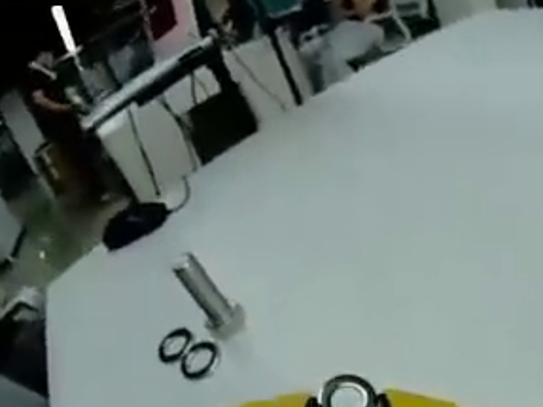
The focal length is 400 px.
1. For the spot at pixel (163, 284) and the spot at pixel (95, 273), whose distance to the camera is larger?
spot at pixel (95, 273)
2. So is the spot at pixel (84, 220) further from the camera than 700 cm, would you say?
No
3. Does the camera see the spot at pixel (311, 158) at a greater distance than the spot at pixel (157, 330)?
Yes
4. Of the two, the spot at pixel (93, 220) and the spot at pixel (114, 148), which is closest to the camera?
spot at pixel (114, 148)
